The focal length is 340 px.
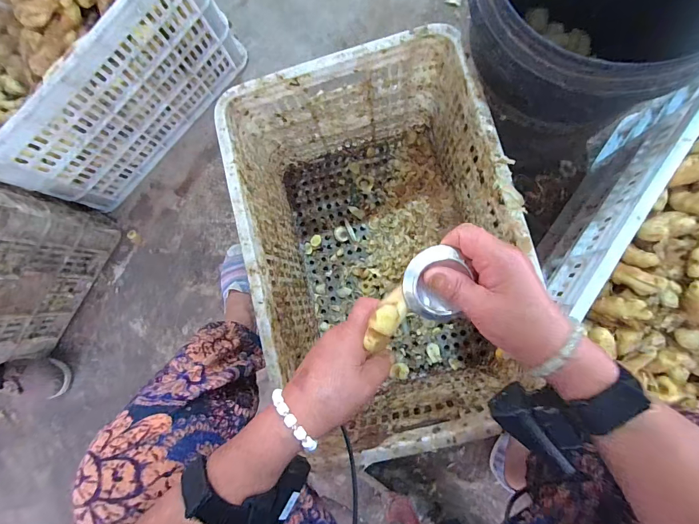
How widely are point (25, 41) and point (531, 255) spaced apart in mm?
898

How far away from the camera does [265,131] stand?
59.2cm

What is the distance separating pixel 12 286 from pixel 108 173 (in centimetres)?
27.4

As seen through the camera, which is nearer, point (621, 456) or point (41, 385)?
point (621, 456)

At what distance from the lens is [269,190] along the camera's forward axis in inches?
24.49

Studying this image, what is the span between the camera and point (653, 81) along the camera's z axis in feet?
1.217

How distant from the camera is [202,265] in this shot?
771mm

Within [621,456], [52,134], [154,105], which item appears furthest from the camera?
[154,105]

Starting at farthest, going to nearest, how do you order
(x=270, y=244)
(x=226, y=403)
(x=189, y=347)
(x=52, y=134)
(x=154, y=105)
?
1. (x=154, y=105)
2. (x=52, y=134)
3. (x=270, y=244)
4. (x=189, y=347)
5. (x=226, y=403)

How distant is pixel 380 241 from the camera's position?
27.92 inches

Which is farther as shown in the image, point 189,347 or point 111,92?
point 111,92

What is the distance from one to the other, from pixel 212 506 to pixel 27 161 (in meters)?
0.675

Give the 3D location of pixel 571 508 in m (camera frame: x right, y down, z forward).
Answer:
(0.221, 0.246, 0.344)

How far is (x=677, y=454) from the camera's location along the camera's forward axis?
21.8 cm

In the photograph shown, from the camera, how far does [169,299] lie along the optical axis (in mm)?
771

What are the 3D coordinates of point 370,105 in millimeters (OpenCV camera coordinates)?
(37, -271, 598)

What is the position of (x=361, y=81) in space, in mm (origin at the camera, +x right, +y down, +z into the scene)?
(18, -275, 524)

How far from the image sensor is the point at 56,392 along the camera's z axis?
2.432ft

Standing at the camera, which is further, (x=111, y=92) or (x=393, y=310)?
(x=111, y=92)

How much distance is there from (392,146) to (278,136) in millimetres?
246

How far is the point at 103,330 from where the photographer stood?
2.565ft

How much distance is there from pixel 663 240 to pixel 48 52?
103.1 cm

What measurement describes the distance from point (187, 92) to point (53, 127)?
0.253 metres
